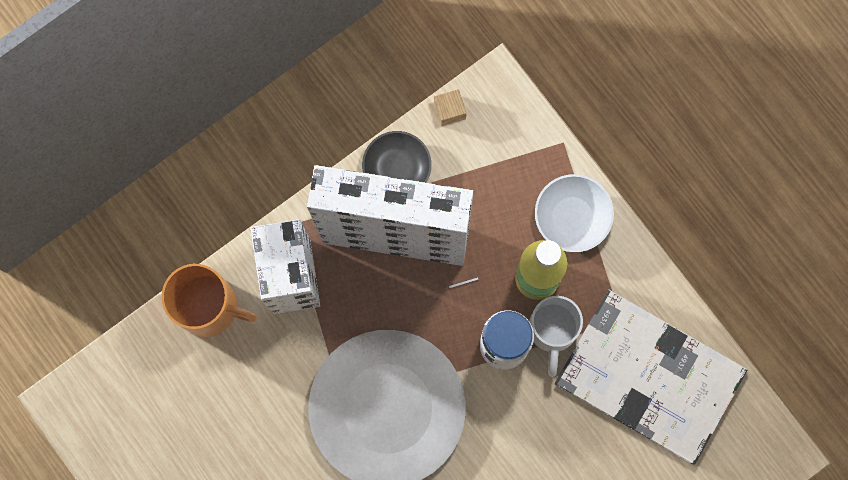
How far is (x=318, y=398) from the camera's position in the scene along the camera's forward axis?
2173 millimetres

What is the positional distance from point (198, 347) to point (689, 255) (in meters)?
1.068

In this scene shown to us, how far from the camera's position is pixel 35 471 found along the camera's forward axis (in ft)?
9.417

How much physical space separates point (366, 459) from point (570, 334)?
0.321 meters

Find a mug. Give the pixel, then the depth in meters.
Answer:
[201,301], 2.207 meters

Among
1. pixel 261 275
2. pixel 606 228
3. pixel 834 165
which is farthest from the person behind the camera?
pixel 834 165

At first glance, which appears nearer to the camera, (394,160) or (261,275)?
(261,275)

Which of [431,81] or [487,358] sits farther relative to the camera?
[431,81]

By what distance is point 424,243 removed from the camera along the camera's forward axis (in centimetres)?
207.1

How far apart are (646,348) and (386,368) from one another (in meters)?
0.350

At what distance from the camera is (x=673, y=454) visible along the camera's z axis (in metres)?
2.172

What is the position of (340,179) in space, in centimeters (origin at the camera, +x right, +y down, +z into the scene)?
(-10.0, -7.2, 194.6)

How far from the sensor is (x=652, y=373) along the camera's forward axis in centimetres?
217.2

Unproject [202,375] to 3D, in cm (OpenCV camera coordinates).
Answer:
(-29.9, 18.3, 219.5)

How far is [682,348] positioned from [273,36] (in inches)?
38.00

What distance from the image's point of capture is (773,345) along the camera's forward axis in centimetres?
289.2

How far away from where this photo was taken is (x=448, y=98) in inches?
87.22

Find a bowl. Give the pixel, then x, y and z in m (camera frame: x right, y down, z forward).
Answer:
[574, 212], at (0.205, -0.038, 2.220)

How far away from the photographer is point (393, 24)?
299.1 cm
